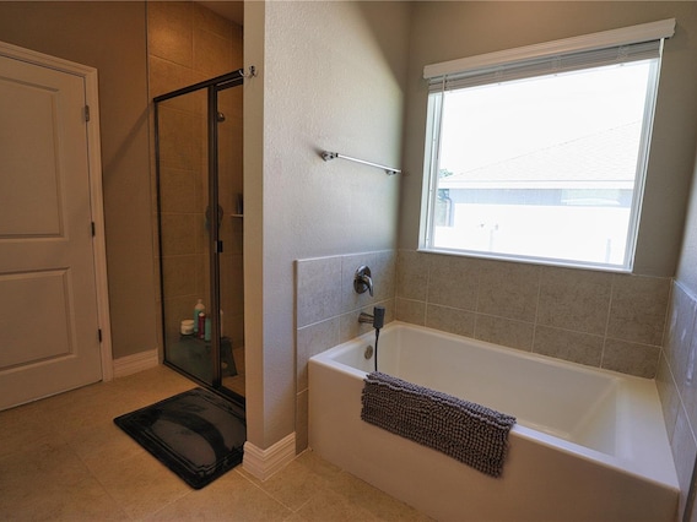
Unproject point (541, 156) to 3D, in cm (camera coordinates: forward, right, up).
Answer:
(187, 108, 58)

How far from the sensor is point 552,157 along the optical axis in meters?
1.84

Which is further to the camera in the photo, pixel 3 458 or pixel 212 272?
pixel 212 272

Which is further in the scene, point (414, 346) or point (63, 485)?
point (414, 346)

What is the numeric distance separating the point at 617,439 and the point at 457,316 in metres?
1.02

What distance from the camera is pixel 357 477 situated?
1598mm

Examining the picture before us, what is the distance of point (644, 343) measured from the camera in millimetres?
1606

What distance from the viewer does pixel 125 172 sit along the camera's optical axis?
2.34 m

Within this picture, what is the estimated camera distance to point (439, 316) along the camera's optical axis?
2.21 metres

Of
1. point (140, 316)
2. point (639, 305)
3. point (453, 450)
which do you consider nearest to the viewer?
point (453, 450)

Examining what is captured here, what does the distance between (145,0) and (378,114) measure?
5.72ft

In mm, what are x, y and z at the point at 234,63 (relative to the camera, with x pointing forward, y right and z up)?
(2812, -911, 1600)

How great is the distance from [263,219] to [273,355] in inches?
24.0

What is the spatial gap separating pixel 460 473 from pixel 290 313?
95cm

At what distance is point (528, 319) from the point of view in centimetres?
190

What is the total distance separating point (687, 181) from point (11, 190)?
3346 mm

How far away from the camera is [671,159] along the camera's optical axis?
150cm

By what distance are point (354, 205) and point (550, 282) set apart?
115 centimetres

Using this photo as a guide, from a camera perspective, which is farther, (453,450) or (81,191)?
(81,191)

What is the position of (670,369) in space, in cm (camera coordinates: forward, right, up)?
(131, 127, -43)

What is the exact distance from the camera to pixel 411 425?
139 centimetres

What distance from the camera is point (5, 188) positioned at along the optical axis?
1898 millimetres

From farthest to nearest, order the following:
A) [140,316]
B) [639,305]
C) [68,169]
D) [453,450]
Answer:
[140,316], [68,169], [639,305], [453,450]
